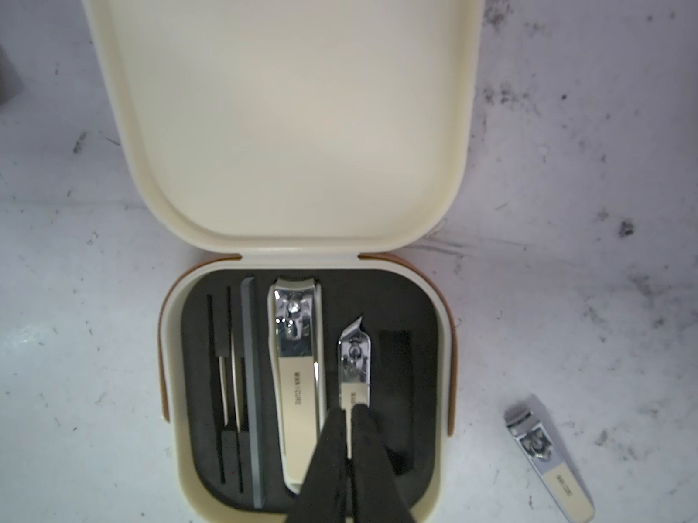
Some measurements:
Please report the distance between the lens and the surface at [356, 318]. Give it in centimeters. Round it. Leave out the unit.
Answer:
11
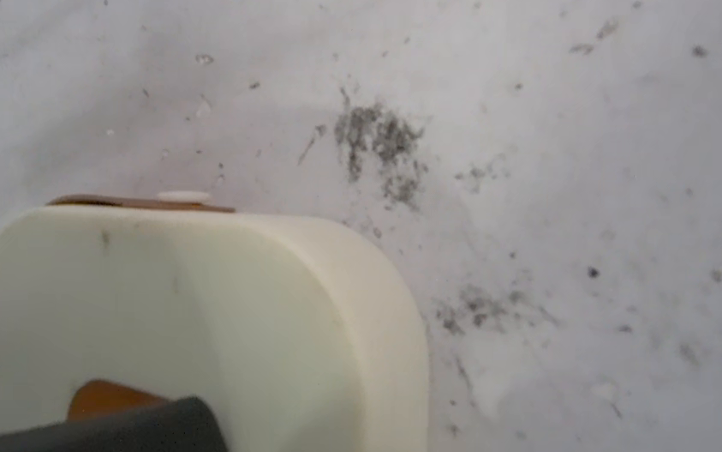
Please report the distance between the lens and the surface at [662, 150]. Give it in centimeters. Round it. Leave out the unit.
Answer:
9
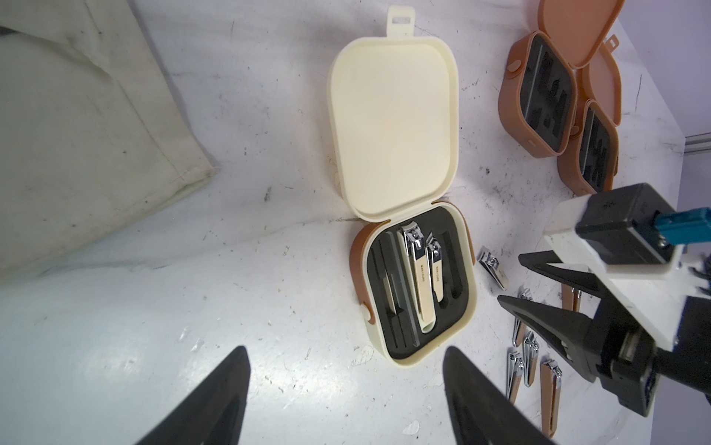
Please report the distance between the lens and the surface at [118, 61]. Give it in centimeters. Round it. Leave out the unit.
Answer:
12
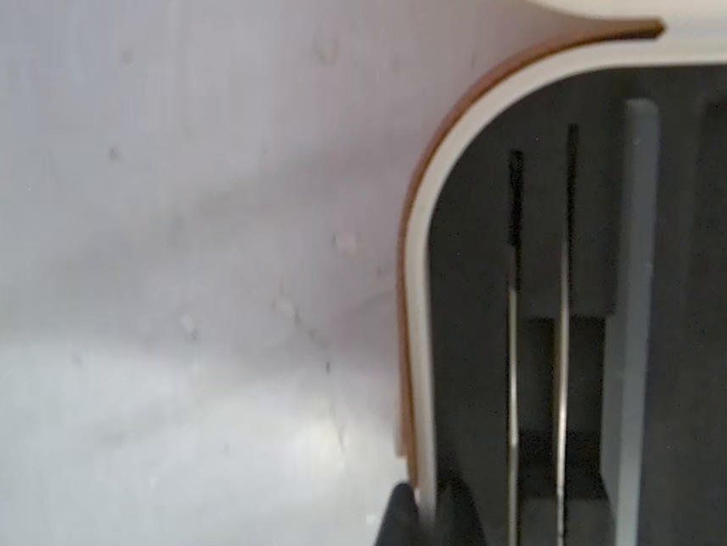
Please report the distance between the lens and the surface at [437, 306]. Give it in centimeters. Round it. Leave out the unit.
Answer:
8
